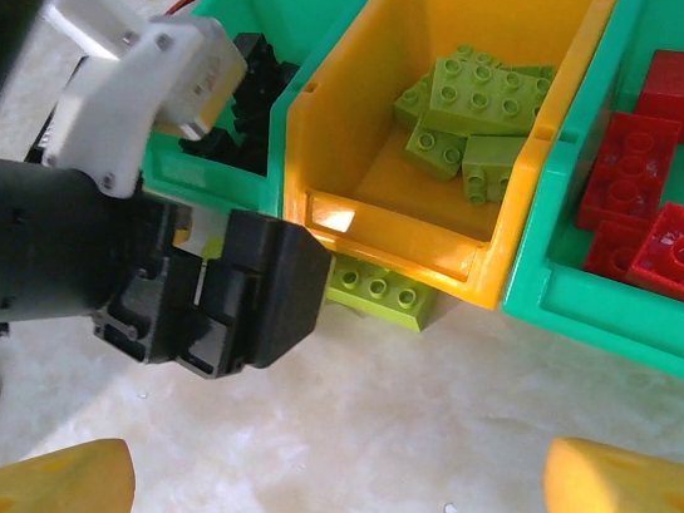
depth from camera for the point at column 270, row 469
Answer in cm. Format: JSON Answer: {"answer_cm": 23.8}
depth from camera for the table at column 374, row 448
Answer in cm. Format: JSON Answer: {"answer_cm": 23.1}
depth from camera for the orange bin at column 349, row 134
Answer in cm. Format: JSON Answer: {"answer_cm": 27.8}
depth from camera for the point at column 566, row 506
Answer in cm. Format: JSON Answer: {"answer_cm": 8.5}
